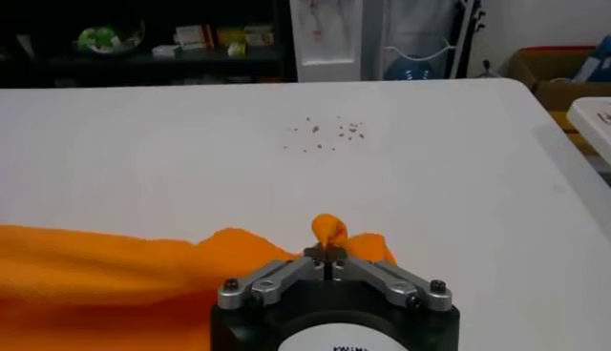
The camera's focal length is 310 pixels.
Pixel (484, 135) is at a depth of 17 inches.
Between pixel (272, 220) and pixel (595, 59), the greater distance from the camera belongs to pixel (595, 59).
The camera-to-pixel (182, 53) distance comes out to 65 inches.
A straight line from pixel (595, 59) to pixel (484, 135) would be 61 inches long.
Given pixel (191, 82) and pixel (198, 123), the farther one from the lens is pixel (191, 82).
